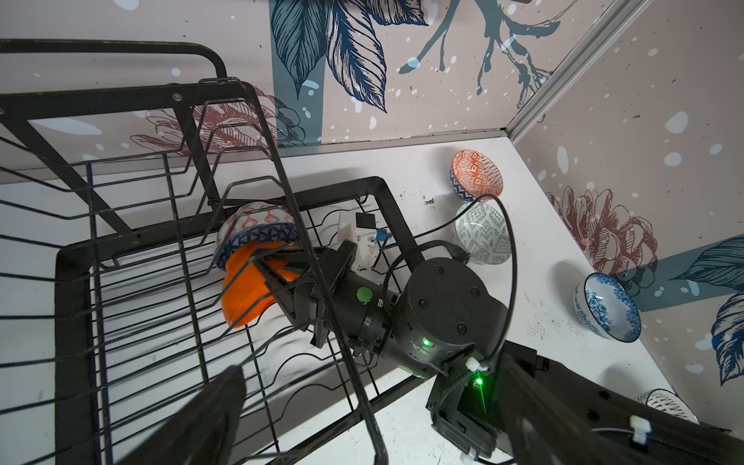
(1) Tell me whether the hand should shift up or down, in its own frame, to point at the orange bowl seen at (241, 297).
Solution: down
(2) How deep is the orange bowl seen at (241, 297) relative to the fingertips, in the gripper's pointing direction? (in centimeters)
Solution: 15.7 centimeters
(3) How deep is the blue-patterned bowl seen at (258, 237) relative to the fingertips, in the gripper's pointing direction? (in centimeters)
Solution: 20.3 centimeters
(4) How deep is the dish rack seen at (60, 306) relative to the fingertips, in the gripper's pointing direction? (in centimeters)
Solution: 14.7 centimeters
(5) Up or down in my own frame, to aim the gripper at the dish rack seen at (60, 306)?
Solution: down
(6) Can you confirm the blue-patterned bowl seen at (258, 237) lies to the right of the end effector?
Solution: no
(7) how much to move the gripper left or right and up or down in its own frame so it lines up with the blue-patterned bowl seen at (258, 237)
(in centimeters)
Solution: 12.6 centimeters to the left, then 5.7 centimeters down
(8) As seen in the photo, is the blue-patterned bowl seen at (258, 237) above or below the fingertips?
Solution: above
